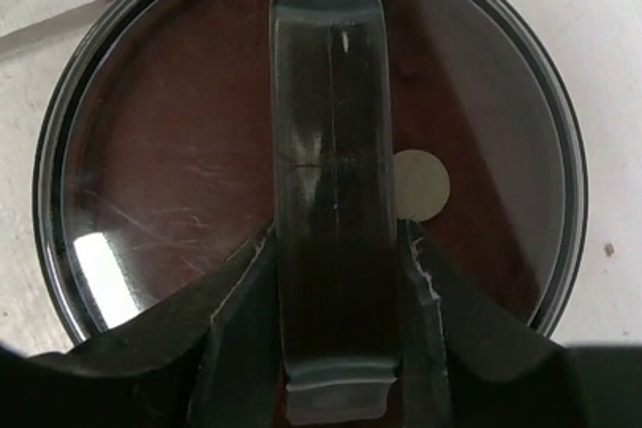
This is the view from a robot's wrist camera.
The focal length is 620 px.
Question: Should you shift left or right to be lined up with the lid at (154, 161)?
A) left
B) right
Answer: A)

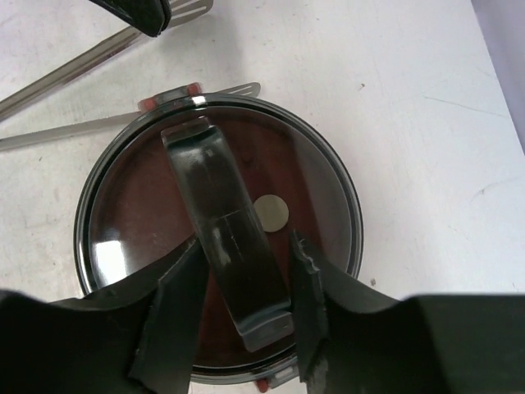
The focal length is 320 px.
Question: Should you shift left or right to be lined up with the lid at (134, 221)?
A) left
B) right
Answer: A)

